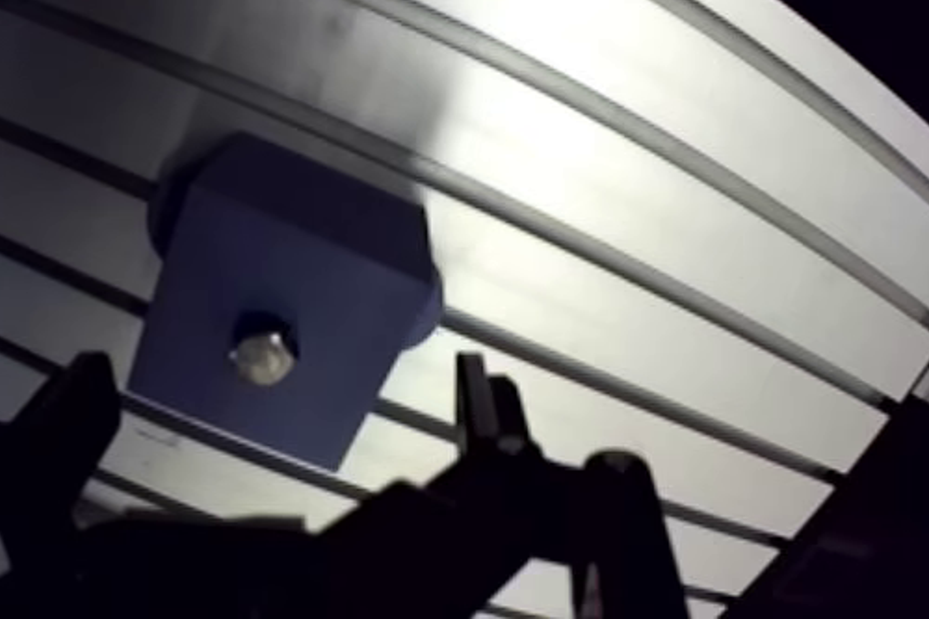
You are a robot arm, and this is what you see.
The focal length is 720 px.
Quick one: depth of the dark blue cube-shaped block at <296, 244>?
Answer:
19.5 cm.
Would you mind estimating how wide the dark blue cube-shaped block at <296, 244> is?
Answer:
7.3 cm.
